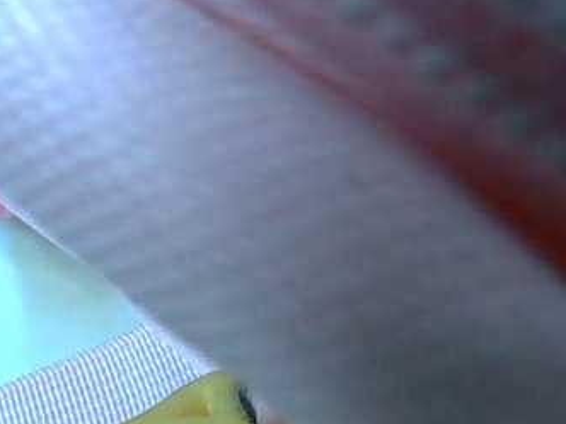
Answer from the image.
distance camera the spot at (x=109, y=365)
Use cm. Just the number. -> 14.1
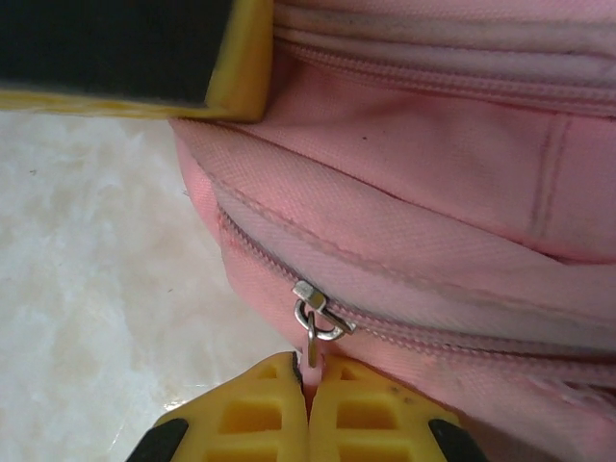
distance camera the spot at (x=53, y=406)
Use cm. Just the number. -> 13.2
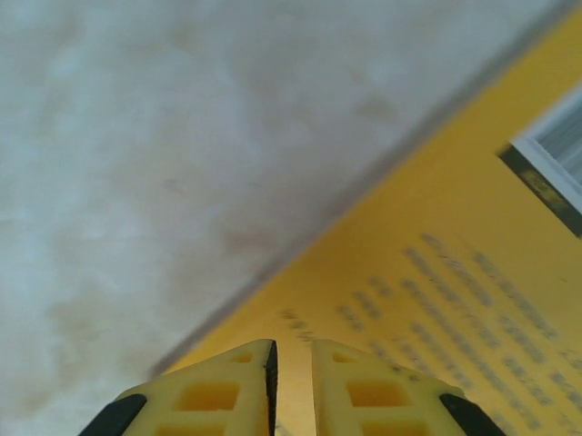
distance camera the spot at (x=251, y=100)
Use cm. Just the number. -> 13.2
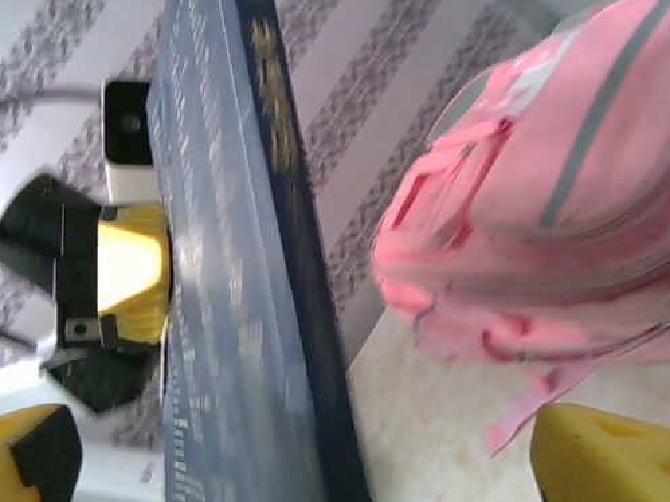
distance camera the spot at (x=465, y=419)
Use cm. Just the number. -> 49.0
